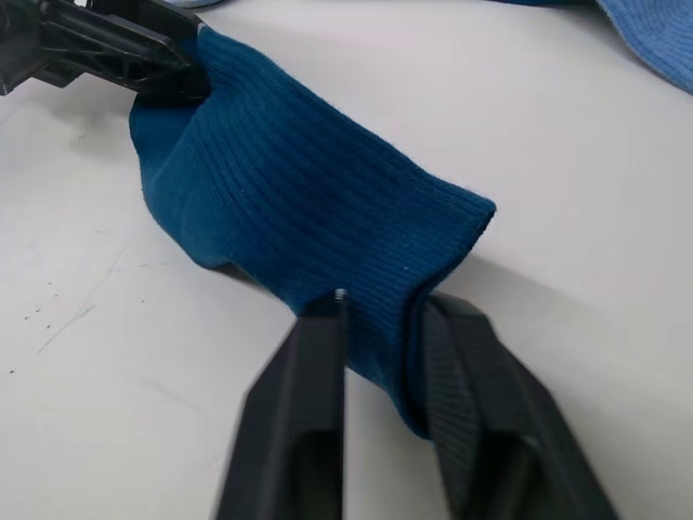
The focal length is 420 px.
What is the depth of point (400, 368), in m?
0.092
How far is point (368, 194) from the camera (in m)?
0.109
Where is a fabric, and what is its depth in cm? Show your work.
Pixel: (265, 183)
Edge pixels: (266, 286), (380, 138)
Span in the image = √((380 − 266)² + (286 − 138)²) = 187 px
Actual span ≈ 5.0 cm
Depth = focal length × actual span / span in the image = 420 × 5.0 / 187 = 11.2 cm
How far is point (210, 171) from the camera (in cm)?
13.1
